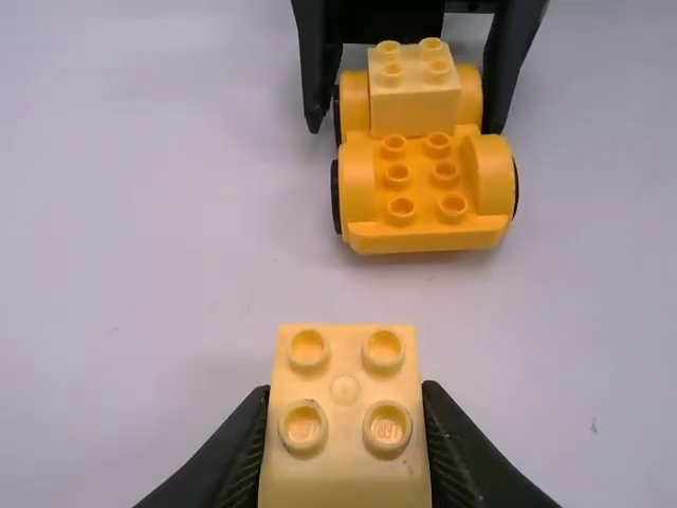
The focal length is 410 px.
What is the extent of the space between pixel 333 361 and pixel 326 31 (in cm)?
14.2

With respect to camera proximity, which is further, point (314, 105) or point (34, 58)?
point (34, 58)

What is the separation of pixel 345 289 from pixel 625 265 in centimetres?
9.7

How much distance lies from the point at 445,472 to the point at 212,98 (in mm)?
208

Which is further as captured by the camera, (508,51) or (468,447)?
(508,51)

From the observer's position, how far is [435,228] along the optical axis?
13.0cm

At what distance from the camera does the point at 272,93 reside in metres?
0.216

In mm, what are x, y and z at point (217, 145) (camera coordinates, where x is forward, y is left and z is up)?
(192, 61, 53)

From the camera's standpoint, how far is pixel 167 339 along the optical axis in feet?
0.436

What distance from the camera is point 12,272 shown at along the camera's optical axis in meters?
0.153

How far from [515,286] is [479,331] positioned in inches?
0.87

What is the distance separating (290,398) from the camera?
85 mm

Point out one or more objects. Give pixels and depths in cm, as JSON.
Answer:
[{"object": "mounted block", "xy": [414, 107], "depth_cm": 14.3}, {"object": "loose yellow block", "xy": [345, 466], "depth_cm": 7.6}]

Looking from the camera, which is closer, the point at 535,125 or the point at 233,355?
the point at 233,355

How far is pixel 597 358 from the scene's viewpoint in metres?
0.121

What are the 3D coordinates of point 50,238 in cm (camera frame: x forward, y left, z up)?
(16.3, 11.8, 0.8)

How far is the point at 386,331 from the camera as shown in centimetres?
9.2

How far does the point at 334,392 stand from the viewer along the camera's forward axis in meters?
0.084
